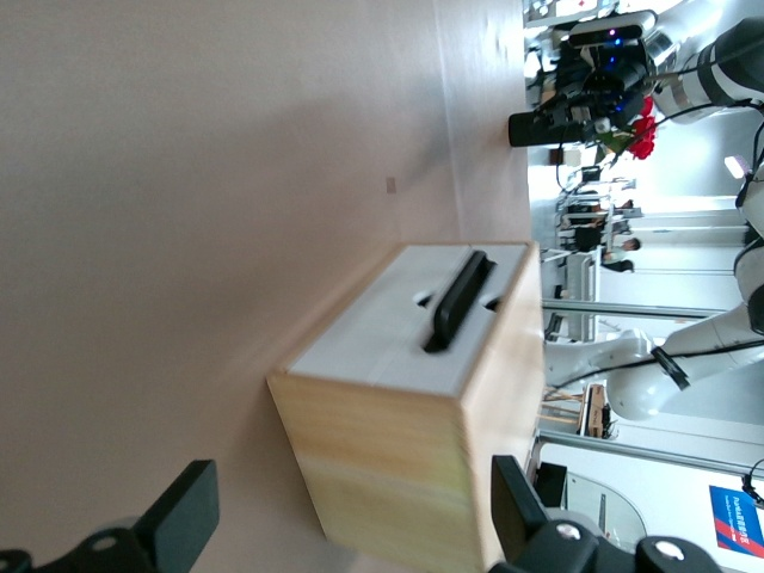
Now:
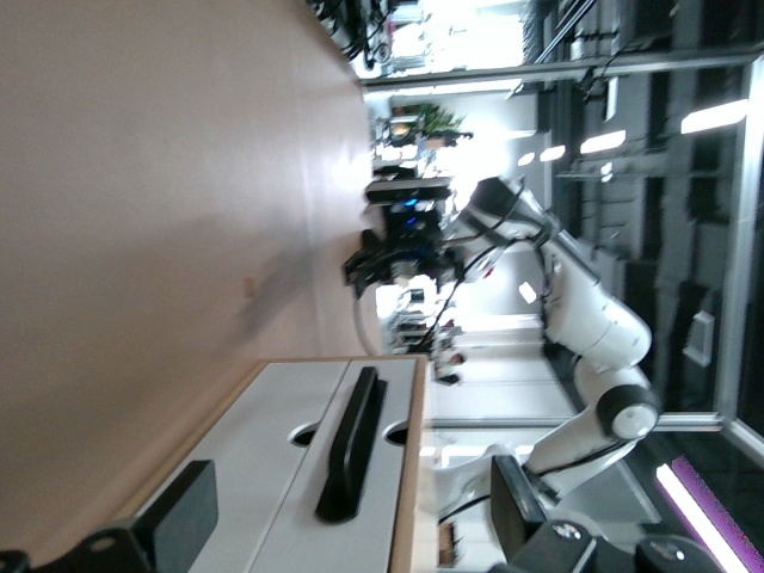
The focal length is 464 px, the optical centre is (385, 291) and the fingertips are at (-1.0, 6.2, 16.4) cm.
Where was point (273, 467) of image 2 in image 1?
[401, 318]
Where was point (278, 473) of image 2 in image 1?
[404, 322]
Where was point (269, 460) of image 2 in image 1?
[399, 313]
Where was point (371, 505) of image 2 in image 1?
[460, 345]
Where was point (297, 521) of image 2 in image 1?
[411, 350]
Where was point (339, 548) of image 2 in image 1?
[434, 367]
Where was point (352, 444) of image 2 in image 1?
[452, 306]
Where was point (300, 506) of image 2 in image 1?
[415, 343]
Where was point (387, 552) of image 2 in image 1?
[460, 371]
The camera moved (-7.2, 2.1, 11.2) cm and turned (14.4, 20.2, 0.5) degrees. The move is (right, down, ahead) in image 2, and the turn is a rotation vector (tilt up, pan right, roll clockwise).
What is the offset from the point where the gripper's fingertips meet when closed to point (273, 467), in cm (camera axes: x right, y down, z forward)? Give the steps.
In image 1: (401, 318)
Lens distortion: small
With the camera's turn undone = (401, 318) rotated by (-14.4, -20.2, -0.5) degrees = (229, 446)
Shift in x = 229 - 273 = -44 px
Pixels from centre = 229 - 385 = -156 px
Depth = (focal length * move right - pixels from centre * move ahead) / shift = (464 * (-7.2) - (-156) * 11.2) / (-44) = (-3340.8 - (-1747.2)) / (-44) = -1593.6 / (-44) = 36.2 cm
Right of the camera = (x - centre x) * depth / focal length = (273 - 385) * 36.2 / 464 = -8.7 cm
Down from the camera = (y - centre y) * depth / focal length = (467 - 291) * 36.2 / 464 = 13.7 cm
From the fingertips = (right, down, depth) - fingertips = (-8.7, 13.7, 36.2) - (-1.0, 6.2, 16.4) = (-7.7, 7.5, 19.8) cm
Between the fingers? no
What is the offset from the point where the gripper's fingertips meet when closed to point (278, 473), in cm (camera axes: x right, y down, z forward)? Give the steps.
In image 1: (404, 322)
Lens distortion: small
With the camera's turn undone = (404, 322) rotated by (-14.4, -20.2, -0.5) degrees = (232, 450)
Shift in x = 232 - 278 = -46 px
Pixels from centre = 232 - 385 = -153 px
Depth = (focal length * move right - pixels from centre * move ahead) / shift = (464 * (-7.2) - (-153) * 11.2) / (-46) = (-3340.8 - (-1713.6)) / (-46) = -1627.2 / (-46) = 35.4 cm
Right of the camera = (x - centre x) * depth / focal length = (278 - 385) * 35.4 / 464 = -8.2 cm
Down from the camera = (y - centre y) * depth / focal length = (473 - 291) * 35.4 / 464 = 13.9 cm
From the fingertips = (right, down, depth) - fingertips = (-8.2, 13.9, 35.4) - (-1.0, 6.2, 16.4) = (-7.2, 7.7, 19.0) cm
Between the fingers? no
